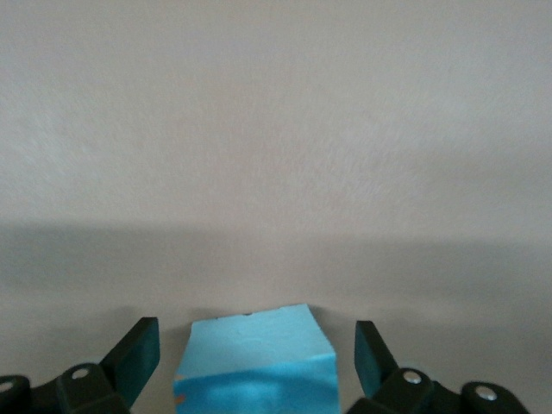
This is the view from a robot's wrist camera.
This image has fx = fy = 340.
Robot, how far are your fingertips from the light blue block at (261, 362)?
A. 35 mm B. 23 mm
A.

